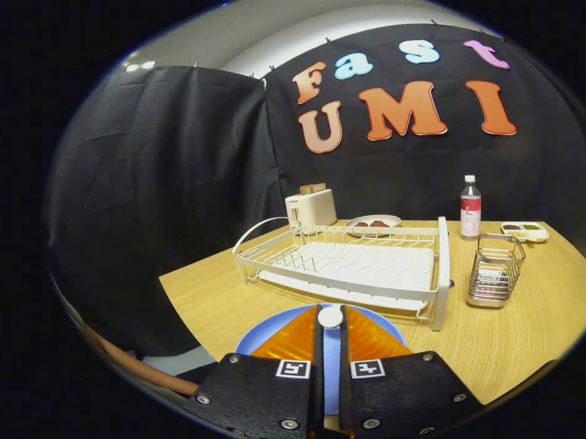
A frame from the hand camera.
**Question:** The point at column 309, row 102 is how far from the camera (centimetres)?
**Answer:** About 87.9 centimetres from the camera.

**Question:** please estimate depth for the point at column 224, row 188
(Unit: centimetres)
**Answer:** It's roughly 102.4 centimetres from the lens.

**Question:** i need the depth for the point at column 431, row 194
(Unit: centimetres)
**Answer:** Its depth is about 61.6 centimetres.

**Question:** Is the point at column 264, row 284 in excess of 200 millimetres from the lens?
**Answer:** yes

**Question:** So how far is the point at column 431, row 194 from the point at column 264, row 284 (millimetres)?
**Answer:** Looks like 672 millimetres.

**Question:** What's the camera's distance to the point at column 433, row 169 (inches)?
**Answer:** The point at column 433, row 169 sits about 22.9 inches away.

